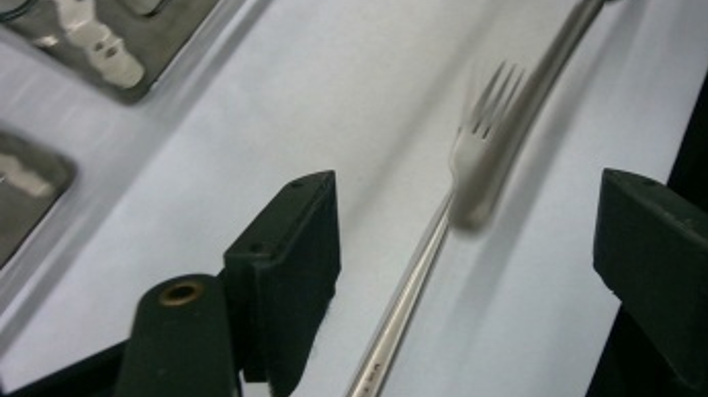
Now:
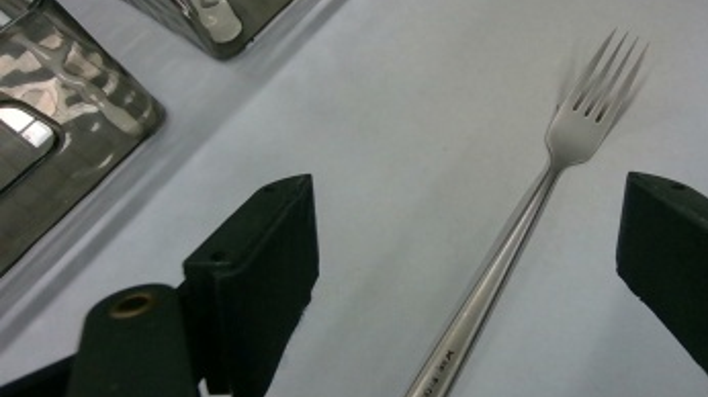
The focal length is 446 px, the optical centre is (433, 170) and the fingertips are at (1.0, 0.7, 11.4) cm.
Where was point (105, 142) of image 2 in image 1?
[16, 207]
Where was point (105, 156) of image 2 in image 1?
[19, 222]
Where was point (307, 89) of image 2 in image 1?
[222, 128]
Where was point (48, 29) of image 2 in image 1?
out of view
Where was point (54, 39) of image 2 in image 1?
out of view
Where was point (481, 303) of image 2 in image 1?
[399, 320]
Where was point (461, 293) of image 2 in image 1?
[383, 312]
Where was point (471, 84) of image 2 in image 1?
[379, 113]
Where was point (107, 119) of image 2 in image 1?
[13, 186]
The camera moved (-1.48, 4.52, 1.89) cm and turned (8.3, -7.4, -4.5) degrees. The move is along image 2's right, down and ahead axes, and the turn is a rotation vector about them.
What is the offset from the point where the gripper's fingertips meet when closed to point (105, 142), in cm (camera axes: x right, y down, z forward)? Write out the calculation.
Match in image 1: (16, 207)
Lens distortion: small
With the camera's turn undone = (16, 207) rotated by (-8.3, 7.4, 4.5) degrees = (103, 238)
Shift in y = 238 − 142 = 96 px
Pixels from centre = 238 − 170 = 68 px
Depth = (focal length × move down − pixels from centre × move ahead) ÷ shift = (446 × 4.52 − 68 × 1.89) ÷ 96 = (2015.92 − 128.52) ÷ 96 = 1887.4 ÷ 96 = 19.7 cm
Right of the camera ≈ -14.7 cm
Down from the camera ≈ -1.3 cm
From the fingertips = (right, down, depth) − fingertips = (-14.7, -1.3, 19.7) − (1.0, 0.7, 11.4) = (-15.7, -2.0, 8.3) cm
Would the fingertips close on that exact spot? no
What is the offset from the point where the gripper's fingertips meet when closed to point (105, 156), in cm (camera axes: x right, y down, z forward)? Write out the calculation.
Match in image 1: (19, 222)
Lens distortion: small
With the camera's turn undone = (19, 222) rotated by (-8.3, 7.4, 4.5) degrees = (103, 252)
Shift in y = 252 − 156 = 96 px
Pixels from centre = 252 − 170 = 82 px
Depth = (focal length × move down − pixels from centre × move ahead) ÷ shift = (446 × 4.52 − 82 × 1.89) ÷ 96 = (2015.92 − 154.98) ÷ 96 = 1860.94 ÷ 96 = 19.4 cm
Right of the camera ≈ -14.5 cm
Down from the camera ≈ -0.6 cm
From the fingertips = (right, down, depth) − fingertips = (-14.5, -0.6, 19.4) − (1.0, 0.7, 11.4) = (-15.5, -1.3, 8.0) cm
Would the fingertips close on that exact spot? no
